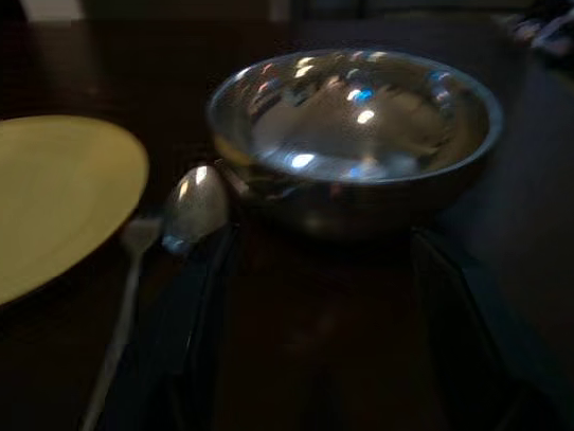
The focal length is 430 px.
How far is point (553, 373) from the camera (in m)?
0.065
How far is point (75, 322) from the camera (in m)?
0.198
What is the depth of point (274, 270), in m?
0.222
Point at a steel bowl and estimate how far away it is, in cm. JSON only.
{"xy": [355, 133], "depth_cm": 28.2}
